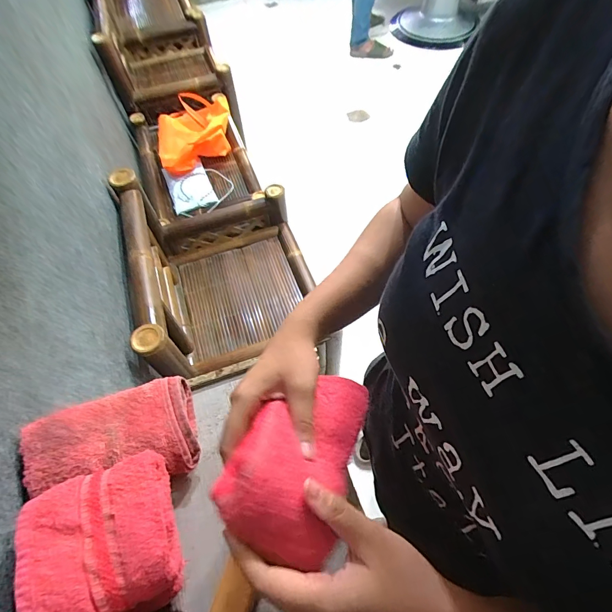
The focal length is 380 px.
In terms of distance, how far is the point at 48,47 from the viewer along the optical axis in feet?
3.177

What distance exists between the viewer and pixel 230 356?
100.3 cm

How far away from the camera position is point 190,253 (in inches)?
50.48

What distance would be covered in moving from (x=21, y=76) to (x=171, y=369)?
65.9 cm

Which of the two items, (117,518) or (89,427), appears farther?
(89,427)

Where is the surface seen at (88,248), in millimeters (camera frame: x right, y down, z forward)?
(-449, -119, 776)

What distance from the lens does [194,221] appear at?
1238 mm

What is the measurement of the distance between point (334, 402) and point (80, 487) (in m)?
0.262

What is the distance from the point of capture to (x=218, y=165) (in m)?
1.421

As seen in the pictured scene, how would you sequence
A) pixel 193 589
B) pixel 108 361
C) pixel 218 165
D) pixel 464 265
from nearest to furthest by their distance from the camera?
pixel 464 265, pixel 193 589, pixel 108 361, pixel 218 165

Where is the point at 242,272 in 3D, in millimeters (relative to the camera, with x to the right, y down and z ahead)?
(-216, -114, 1289)

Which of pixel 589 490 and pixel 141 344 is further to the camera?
pixel 141 344

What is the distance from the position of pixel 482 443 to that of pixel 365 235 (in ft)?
0.832

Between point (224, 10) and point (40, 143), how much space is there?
1.971m

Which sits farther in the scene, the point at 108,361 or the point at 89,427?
the point at 108,361

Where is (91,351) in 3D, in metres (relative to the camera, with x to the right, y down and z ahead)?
(-0.376, 0.079, 0.659)

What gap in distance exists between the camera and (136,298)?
1010mm

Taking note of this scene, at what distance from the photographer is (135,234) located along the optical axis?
103.3 centimetres

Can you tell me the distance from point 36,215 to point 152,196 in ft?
2.390

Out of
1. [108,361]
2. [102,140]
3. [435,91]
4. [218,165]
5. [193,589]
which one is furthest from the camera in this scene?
[435,91]

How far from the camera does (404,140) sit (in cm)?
248.0

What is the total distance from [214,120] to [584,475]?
58.63 inches

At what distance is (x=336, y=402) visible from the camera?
0.315 m
